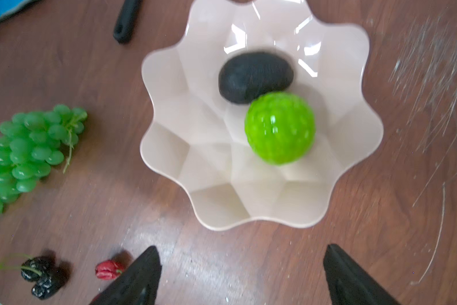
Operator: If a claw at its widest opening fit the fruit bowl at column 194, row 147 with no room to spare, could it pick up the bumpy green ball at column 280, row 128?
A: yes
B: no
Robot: A
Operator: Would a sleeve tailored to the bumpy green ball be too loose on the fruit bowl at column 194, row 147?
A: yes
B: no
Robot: B
